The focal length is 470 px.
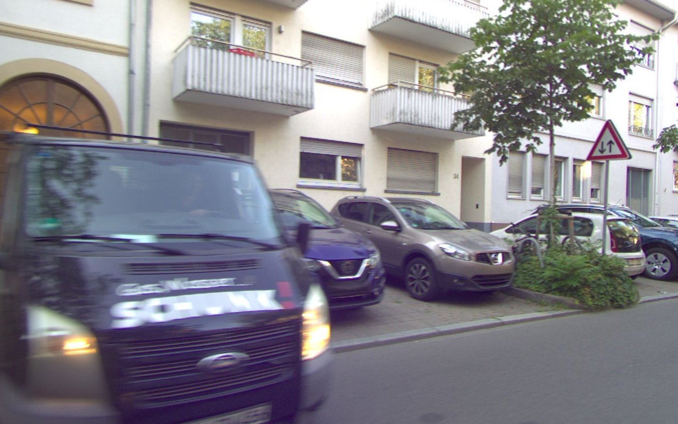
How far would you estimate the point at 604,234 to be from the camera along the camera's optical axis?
1014cm

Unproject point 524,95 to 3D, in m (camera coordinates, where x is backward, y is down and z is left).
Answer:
(-9.27, -2.16, -3.55)

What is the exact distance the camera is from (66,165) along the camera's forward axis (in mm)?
3747

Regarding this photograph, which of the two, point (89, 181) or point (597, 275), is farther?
point (597, 275)

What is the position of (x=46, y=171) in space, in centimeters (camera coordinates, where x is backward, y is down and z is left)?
(-365, -31, 232)

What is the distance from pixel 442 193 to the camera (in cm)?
1570

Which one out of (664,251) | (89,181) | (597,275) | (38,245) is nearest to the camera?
(38,245)

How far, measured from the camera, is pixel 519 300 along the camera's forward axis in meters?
8.08

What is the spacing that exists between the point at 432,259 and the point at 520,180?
11937mm

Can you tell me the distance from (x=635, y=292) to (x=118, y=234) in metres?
9.65

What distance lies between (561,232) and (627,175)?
16847 millimetres

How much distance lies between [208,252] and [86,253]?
2.22 feet

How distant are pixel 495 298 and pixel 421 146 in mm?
7849

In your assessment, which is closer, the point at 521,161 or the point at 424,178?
the point at 424,178

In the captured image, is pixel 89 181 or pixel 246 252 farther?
pixel 89 181

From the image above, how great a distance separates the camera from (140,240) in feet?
9.14

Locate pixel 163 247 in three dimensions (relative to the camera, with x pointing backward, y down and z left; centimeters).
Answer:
(-275, 20, 103)

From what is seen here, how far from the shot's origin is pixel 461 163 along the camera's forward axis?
57.4 feet

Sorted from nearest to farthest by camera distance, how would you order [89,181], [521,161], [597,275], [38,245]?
[38,245], [89,181], [597,275], [521,161]

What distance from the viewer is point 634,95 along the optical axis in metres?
22.9

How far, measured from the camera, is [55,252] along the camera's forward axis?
8.02 ft

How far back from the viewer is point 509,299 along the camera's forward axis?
813cm

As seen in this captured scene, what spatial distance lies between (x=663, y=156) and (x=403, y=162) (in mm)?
16894
